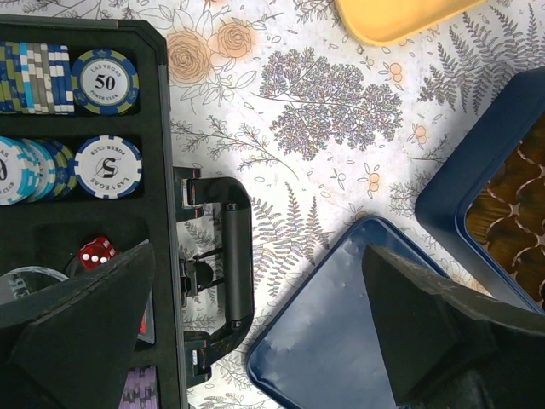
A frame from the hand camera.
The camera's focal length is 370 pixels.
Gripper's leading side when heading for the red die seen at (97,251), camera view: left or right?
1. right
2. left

2.

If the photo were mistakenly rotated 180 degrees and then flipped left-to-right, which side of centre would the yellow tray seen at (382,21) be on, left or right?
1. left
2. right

2.

